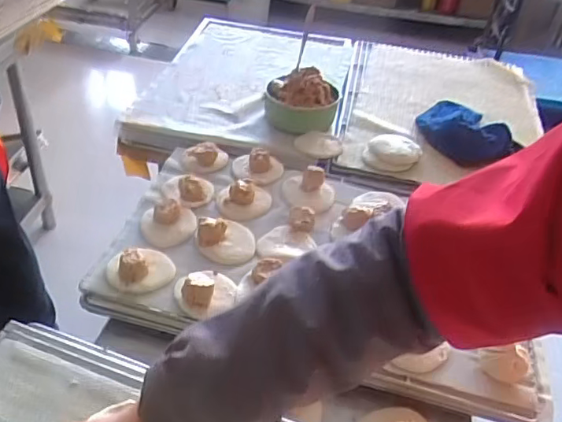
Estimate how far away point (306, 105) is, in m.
1.002
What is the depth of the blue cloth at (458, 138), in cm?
104.7
